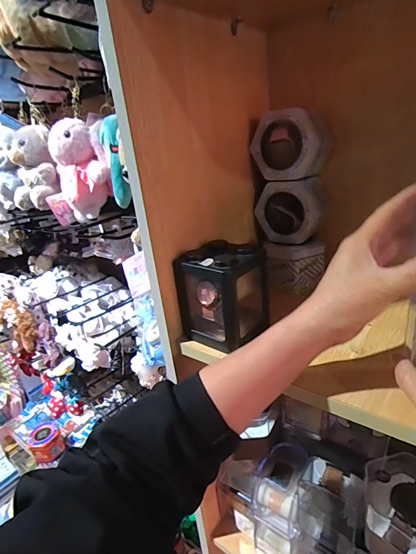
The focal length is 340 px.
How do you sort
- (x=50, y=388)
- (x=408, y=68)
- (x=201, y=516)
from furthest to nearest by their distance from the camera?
(x=50, y=388), (x=201, y=516), (x=408, y=68)

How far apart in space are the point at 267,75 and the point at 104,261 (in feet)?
2.230

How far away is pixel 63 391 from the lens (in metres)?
0.893

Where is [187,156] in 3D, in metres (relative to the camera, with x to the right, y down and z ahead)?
(-0.023, -0.134, 0.380)

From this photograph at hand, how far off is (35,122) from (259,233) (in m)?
0.424

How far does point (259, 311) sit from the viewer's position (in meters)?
0.422

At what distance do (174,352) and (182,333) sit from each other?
2.5 centimetres

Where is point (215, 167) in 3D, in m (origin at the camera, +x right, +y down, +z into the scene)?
(0.009, -0.134, 0.419)

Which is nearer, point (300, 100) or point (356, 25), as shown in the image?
point (356, 25)

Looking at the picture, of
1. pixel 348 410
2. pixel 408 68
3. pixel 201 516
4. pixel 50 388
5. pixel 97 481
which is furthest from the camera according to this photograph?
pixel 50 388

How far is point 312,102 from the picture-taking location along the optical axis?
46.6 cm

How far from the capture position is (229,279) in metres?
0.349

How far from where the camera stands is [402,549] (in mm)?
325

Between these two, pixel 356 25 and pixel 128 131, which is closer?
pixel 128 131

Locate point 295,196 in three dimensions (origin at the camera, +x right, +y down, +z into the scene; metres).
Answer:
(0.116, -0.107, 0.453)

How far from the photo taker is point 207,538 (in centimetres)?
54.0

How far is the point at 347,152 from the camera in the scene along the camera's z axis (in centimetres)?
47.5

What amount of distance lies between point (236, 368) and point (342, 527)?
0.310 metres

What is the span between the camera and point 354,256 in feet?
0.925

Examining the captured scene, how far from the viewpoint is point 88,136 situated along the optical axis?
0.499 meters

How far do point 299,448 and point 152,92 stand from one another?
49.8 cm

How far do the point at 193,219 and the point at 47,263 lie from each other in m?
0.846

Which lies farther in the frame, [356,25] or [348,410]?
[356,25]
